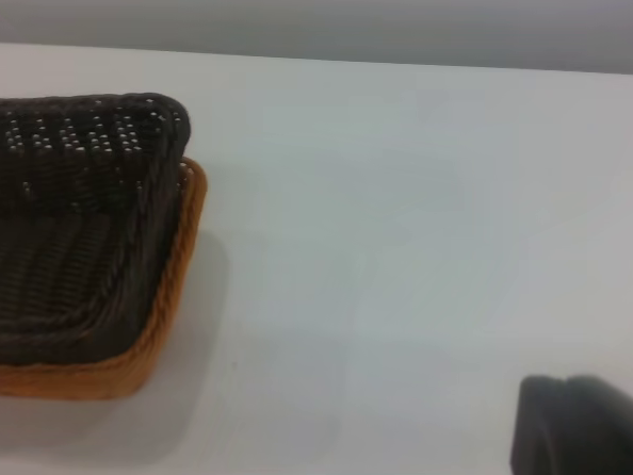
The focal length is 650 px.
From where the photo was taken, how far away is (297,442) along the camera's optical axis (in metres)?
0.42

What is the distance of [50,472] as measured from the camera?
0.40 meters

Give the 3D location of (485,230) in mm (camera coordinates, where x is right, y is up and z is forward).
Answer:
(138, 6, 535)

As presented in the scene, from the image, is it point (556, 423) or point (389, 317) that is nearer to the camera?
point (556, 423)

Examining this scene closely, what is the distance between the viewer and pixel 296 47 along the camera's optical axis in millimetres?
751

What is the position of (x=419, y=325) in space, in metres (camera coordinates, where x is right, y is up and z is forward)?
(0.075, -0.064, 0.474)

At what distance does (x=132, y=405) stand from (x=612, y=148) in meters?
0.47

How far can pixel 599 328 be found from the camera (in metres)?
0.48

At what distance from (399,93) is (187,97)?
0.21 metres

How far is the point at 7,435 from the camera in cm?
41.5

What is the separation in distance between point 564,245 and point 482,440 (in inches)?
7.35

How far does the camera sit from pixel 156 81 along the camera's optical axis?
0.66 metres

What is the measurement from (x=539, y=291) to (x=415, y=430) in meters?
0.15

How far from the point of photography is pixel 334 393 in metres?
0.44

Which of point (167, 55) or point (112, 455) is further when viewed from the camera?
point (167, 55)

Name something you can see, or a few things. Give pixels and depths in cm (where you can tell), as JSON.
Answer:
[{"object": "table", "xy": [421, 222], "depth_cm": 53.6}, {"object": "brown basket", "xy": [171, 297]}, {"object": "black basket", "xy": [70, 201], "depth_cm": 51.2}]

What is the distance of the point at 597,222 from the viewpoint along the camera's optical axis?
544 mm

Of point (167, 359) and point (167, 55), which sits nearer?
point (167, 359)
